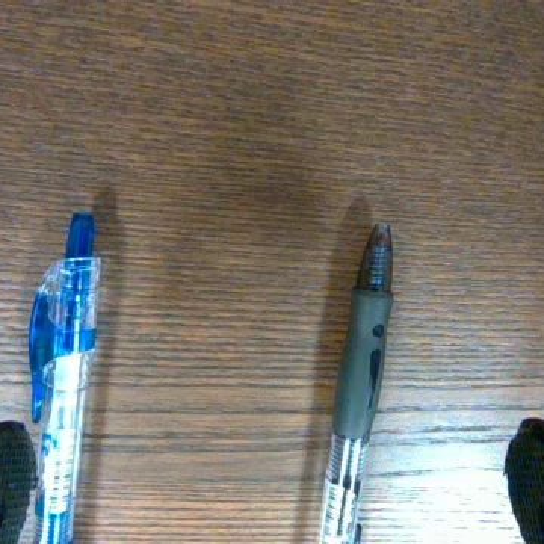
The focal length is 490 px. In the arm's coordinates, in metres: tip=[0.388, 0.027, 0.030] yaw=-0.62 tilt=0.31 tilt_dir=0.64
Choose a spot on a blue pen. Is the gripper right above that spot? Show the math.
Blue pen: at (64, 304)
Spot straight below the gripper: (261, 372)
Error right in the picture ≈ -0.048 m
Error up in the picture ≈ 0.022 m
Picture right, in the arm's axes = (cos(yaw), sin(yaw)) = (cos(-0.62), sin(-0.62)) = (0.814, -0.581)
Picture up, in the arm's axes = (-sin(yaw), cos(yaw)) = (0.581, 0.814)
Move = error right × picture right + error up × picture up = -0.048 × (0.814, -0.581) + 0.022 × (0.581, 0.814) = (-0.026, 0.046) m
Goal = tip + move = (0.388, 0.027) + (-0.026, 0.046) = (0.362, 0.073) m
Distance to move = √((-0.026)² + 0.046²) = 0.053 m
Lined up (within 0.02 m)? 0.053 ≥ 0.02, so no
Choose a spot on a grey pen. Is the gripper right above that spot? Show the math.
Grey pen: at (363, 354)
Spot straight below the gripper: (261, 372)
Error right in the picture ≈ 0.025 m
Error up in the picture ≈ 0.008 m
Picture right, in the arm's axes = (cos(yaw), sin(yaw)) = (cos(-0.62), sin(-0.62)) = (0.814, -0.581)
Picture up, in the arm's axes = (-sin(yaw), cos(yaw)) = (0.581, 0.814)
Move = error right × picture right + error up × picture up = 0.025 × (0.814, -0.581) + 0.008 × (0.581, 0.814) = (0.025, -0.008) m
Goal = tip + move = (0.388, 0.027) + (0.025, -0.008) = (0.413, 0.019) m
Distance to move = √(0.025² + (-0.008)²) = 0.026 m
Lined up (within 0.02 m)? 0.026 ≥ 0.02, so no
